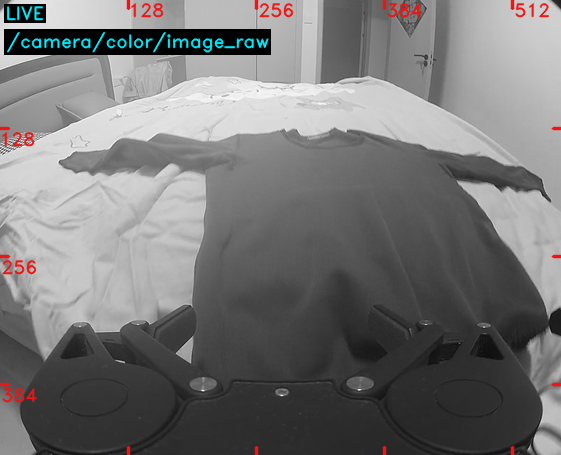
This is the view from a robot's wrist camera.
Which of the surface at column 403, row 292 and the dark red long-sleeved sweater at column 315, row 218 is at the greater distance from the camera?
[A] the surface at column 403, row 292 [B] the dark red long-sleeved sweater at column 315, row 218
[B] the dark red long-sleeved sweater at column 315, row 218
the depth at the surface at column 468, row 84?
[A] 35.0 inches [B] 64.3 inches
[B] 64.3 inches
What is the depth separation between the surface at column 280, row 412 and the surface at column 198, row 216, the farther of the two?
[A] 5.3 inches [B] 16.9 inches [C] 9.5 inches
[C] 9.5 inches
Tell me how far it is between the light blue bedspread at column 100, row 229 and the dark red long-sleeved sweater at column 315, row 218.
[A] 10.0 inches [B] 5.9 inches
[A] 10.0 inches
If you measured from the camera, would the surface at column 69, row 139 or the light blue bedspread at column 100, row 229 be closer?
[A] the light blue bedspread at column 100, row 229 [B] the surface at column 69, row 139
[A] the light blue bedspread at column 100, row 229
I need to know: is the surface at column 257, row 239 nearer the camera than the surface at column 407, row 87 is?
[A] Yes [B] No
[A] Yes
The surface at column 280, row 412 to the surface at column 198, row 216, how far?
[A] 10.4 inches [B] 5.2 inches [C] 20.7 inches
[A] 10.4 inches
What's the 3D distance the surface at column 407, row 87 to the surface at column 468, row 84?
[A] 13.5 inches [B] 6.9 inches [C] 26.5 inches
[C] 26.5 inches
